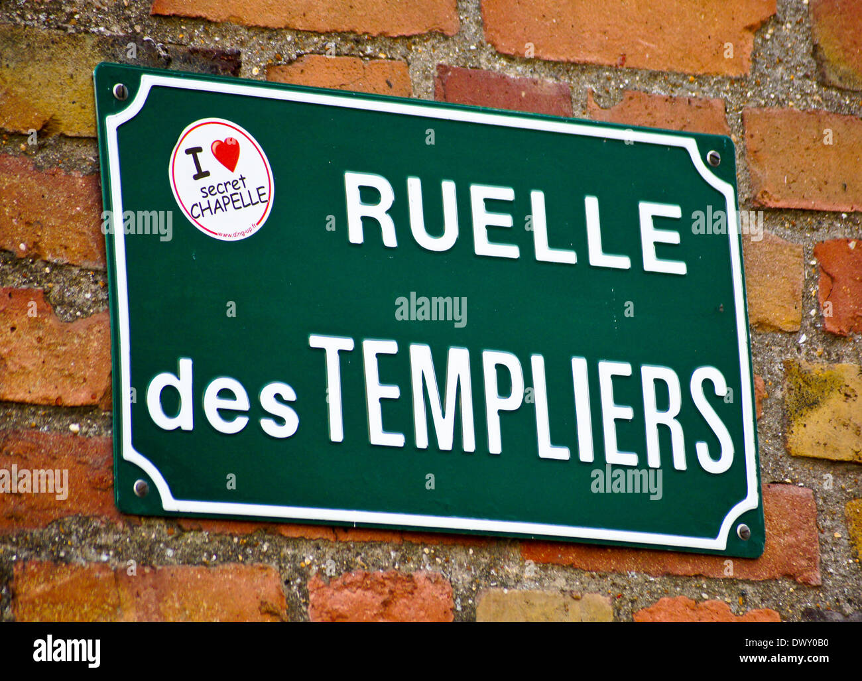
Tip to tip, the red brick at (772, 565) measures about 21.7 cm.
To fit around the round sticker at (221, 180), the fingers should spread 8.9 cm.
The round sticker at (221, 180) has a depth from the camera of 93.7 cm.
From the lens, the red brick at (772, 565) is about 99.0 cm away.
